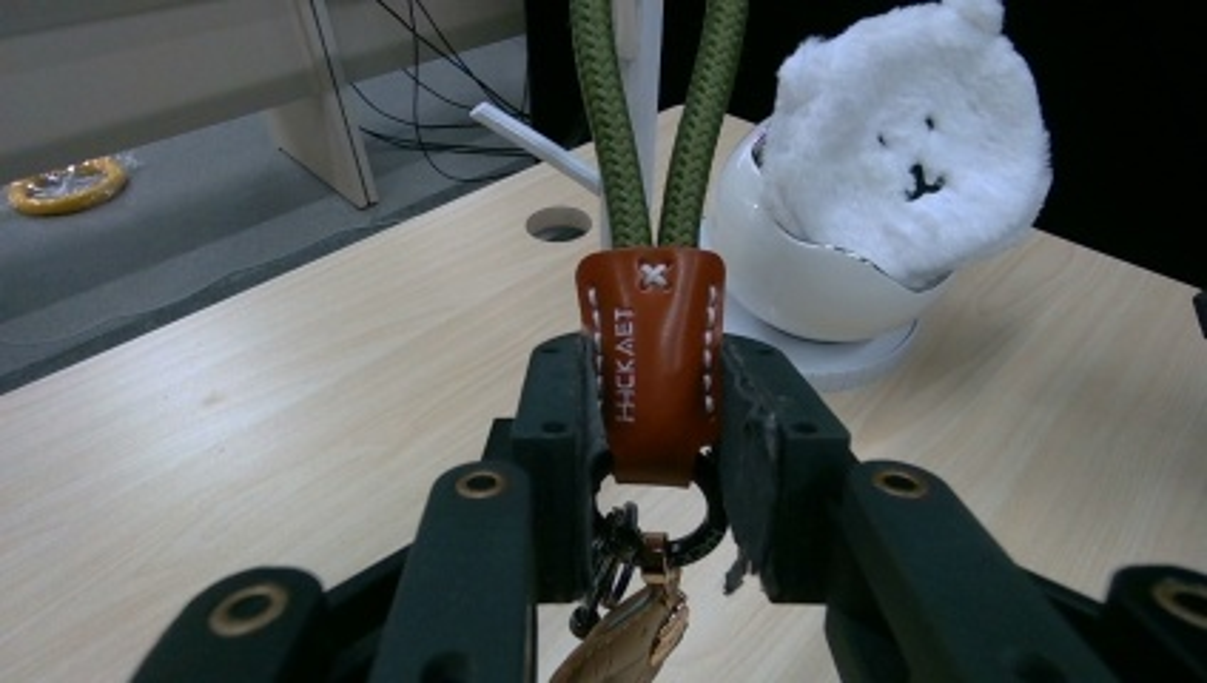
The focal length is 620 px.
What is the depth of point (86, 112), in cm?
123.8
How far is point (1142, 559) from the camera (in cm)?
26.7
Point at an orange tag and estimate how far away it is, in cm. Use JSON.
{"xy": [650, 288], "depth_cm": 9.5}
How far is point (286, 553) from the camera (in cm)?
26.9
